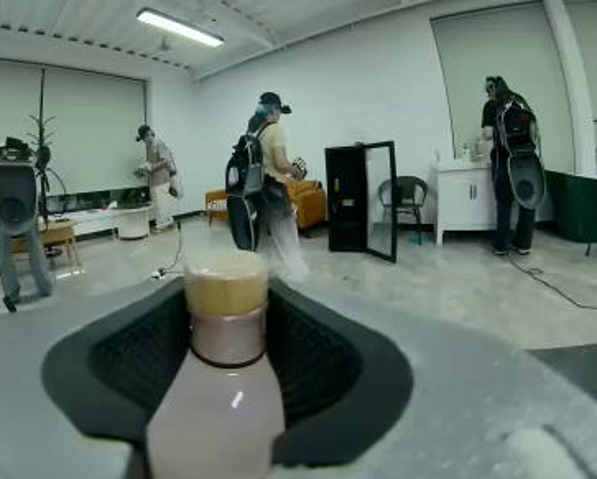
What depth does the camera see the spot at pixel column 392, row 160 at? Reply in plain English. I'd estimate 6.5 feet.
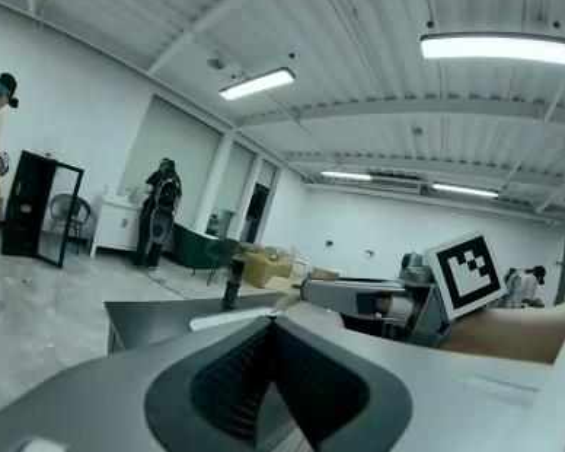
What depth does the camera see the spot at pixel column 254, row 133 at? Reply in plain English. I'd estimate 13.7 feet.
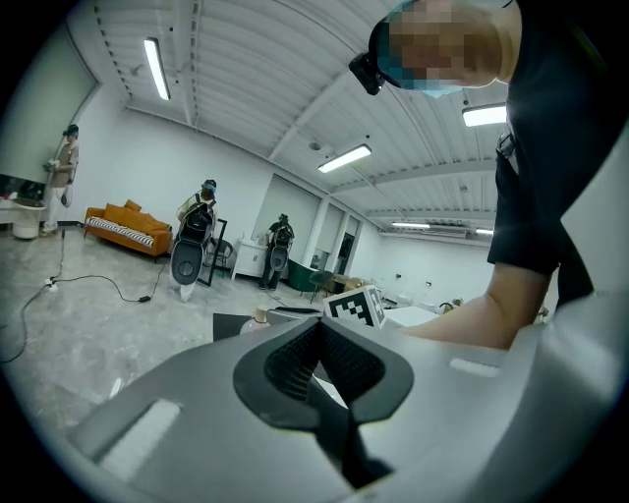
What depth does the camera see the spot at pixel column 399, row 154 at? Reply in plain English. I'd estimate 6.5 feet.
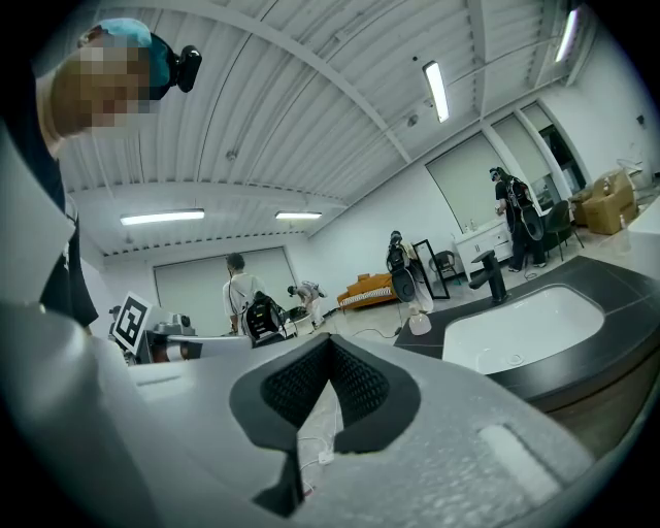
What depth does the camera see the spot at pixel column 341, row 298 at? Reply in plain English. I'd estimate 13.9 feet.
